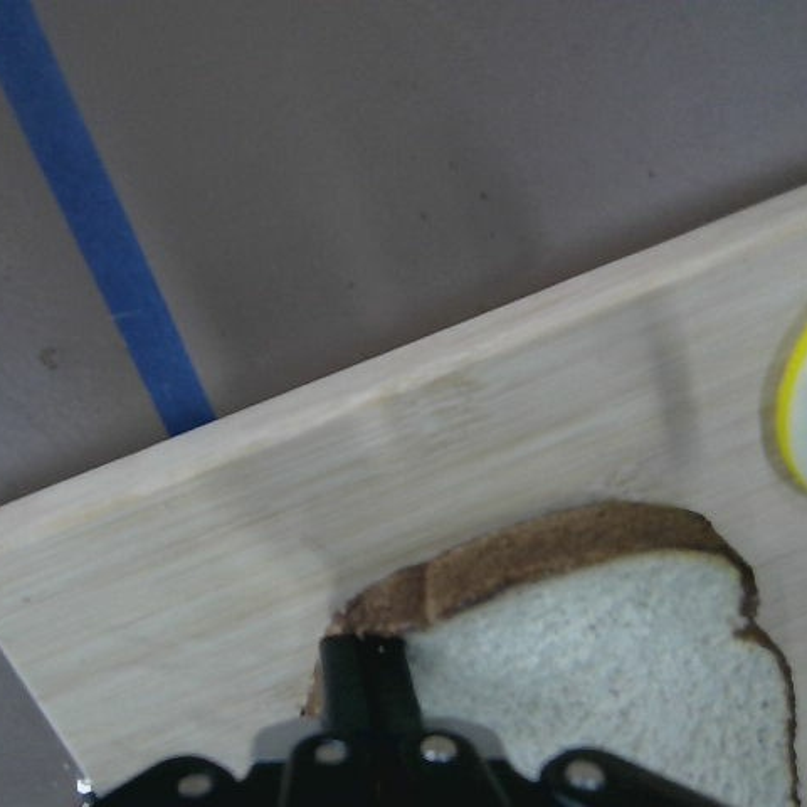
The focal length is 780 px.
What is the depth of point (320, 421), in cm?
14.2
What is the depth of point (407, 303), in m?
0.15
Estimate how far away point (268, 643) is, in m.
0.16
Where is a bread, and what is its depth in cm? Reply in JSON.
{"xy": [589, 626], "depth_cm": 15.0}
